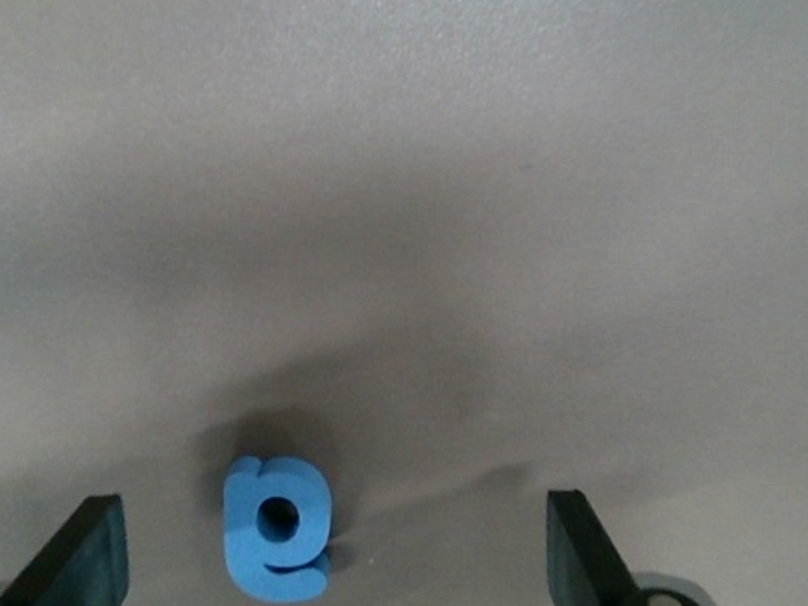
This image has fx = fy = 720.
> How far should the jaws open to grab the blue letter at x=276, y=497? I need it in cm. Roughly is fine. Write numbers in words.
Two centimetres
> Along the viewing direction, how far away is the blue letter at x=276, y=497? I need it in cm. Roughly is fine. Write numbers in words.
Sixteen centimetres
